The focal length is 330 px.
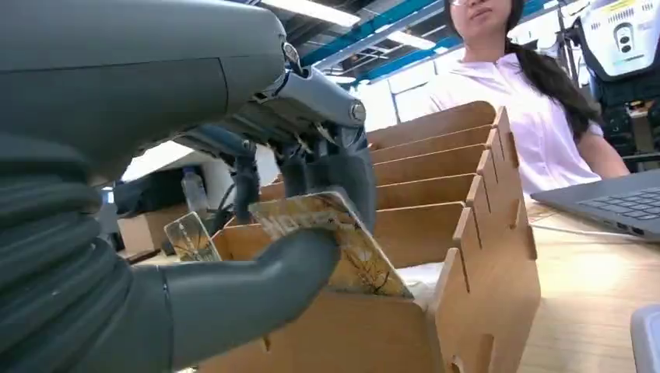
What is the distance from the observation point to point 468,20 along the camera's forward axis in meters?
0.816

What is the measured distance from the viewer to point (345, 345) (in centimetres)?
13.9

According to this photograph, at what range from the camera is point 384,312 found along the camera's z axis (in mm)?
124

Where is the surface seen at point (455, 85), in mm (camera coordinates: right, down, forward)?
(316, -272, 872)

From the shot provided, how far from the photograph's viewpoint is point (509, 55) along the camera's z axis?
84.3cm

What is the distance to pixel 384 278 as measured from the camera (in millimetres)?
124

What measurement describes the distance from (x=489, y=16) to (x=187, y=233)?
34.19 inches

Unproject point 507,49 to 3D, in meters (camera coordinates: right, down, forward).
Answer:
(0.447, -0.362, 0.858)

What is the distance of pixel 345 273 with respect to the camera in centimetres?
13.4

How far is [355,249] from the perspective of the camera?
123 mm

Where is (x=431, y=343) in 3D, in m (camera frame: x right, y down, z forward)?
(0.033, 0.052, 0.112)

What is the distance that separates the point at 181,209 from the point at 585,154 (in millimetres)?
1212

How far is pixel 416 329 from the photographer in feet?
0.384

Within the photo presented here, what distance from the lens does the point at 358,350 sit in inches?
5.32

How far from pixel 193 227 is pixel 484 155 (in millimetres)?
178
